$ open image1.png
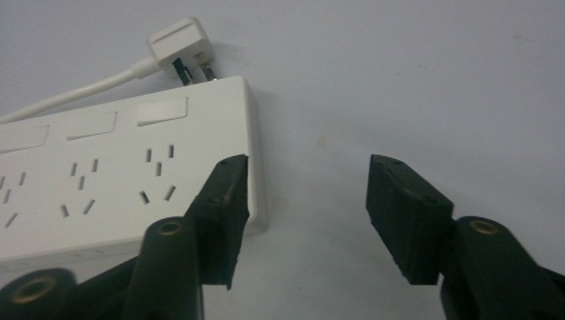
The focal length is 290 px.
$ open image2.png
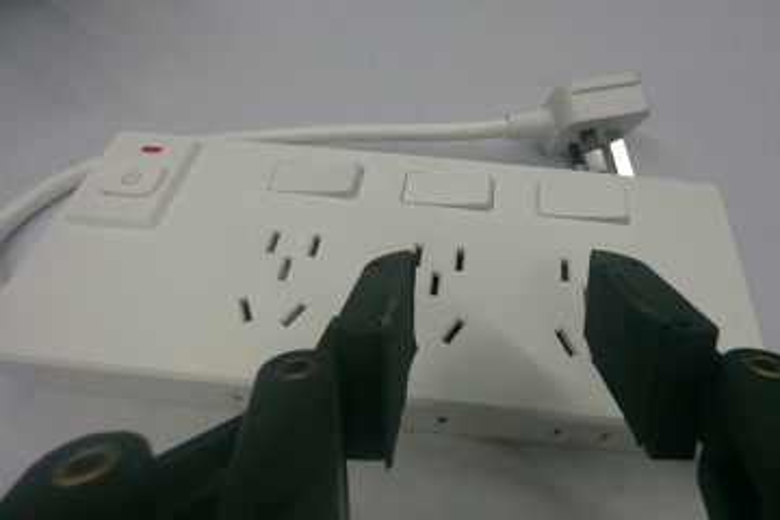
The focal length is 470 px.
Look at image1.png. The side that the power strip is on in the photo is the left.
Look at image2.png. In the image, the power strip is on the left.
